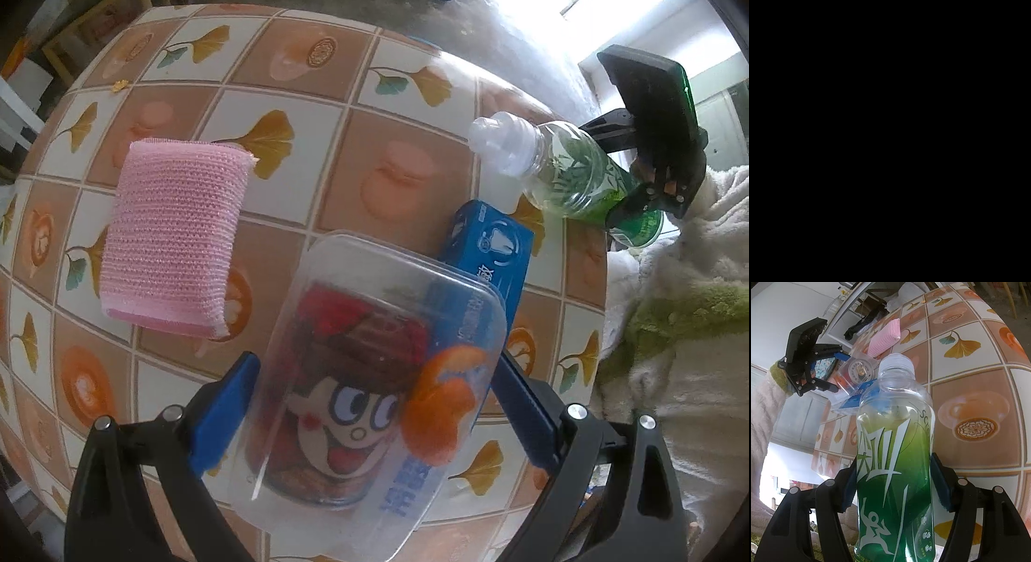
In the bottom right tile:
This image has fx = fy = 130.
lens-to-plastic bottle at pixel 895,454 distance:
9 cm
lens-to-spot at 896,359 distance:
13 cm
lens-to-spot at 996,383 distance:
9 cm
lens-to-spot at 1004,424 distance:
8 cm
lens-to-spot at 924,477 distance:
9 cm
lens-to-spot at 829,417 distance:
43 cm
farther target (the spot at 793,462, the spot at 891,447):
The spot at 793,462
